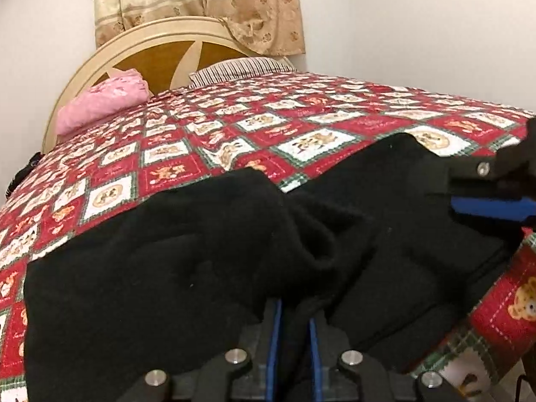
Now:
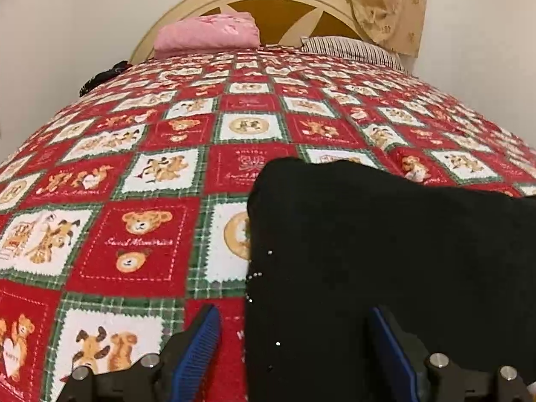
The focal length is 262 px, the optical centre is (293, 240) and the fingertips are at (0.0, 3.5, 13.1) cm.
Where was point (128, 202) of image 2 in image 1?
[24, 300]
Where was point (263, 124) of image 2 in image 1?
[119, 189]
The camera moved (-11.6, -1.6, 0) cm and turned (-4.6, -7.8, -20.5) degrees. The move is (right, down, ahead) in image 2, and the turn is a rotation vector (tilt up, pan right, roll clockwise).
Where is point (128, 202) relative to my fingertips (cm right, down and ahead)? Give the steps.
In image 1: (24, 300)
Lens distortion: too large to triangulate
Depth by eye ≈ 19.2 cm
Right of the camera ≈ -14.3 cm
Down from the camera ≈ -3.2 cm
From the fingertips = (right, down, depth) - fingertips = (-14.3, -3.2, 19.2) - (0.0, 3.5, 13.1) = (-14.3, -6.7, 6.1) cm
Is that point where the fingertips would close? no
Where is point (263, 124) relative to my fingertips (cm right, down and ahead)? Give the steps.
In image 1: (119, 189)
Lens distortion: too large to triangulate
Depth by eye ≈ 31.4 cm
Right of the camera ≈ -3.9 cm
Down from the camera ≈ -14.9 cm
From the fingertips = (right, down, depth) - fingertips = (-3.9, -14.9, 31.4) - (0.0, 3.5, 13.1) = (-3.9, -18.4, 18.3) cm
Is that point where the fingertips would close? no
